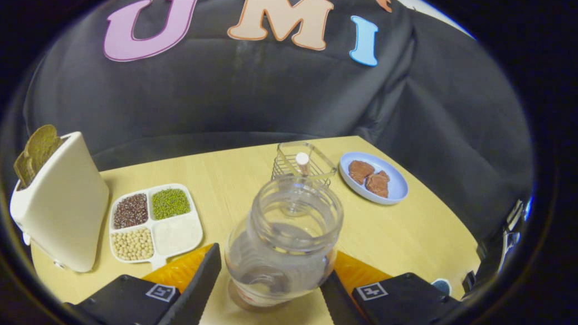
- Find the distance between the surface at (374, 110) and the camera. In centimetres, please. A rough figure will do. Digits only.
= 81
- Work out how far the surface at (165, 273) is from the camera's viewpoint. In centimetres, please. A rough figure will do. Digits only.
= 7
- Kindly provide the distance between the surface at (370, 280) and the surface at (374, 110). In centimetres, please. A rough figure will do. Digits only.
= 91
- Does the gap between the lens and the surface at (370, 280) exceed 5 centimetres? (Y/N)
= Y.
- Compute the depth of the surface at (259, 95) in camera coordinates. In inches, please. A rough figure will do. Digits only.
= 20
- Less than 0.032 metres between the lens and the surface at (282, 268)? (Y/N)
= N.
